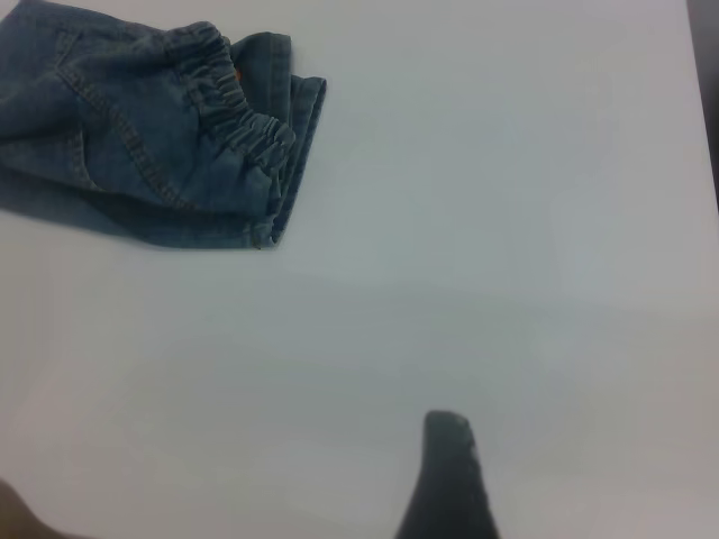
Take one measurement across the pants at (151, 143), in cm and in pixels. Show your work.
Physical size ≈ 15.2 cm
Opposite edges: (139, 237), (166, 30)
Size in pixels = sqrt((166 - 139)^2 + (237 - 30)^2) = 209 px
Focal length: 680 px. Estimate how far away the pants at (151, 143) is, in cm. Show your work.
Depth = focal length * physical size / size in pixels = 680 * 15.2 / 209 = 49.5 cm
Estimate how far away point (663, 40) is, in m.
0.634
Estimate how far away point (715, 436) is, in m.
0.123
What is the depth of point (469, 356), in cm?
45.4
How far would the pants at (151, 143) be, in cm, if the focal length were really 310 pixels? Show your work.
Depth = focal length * physical size / size in pixels = 310 * 15.2 / 209 = 22.5 cm
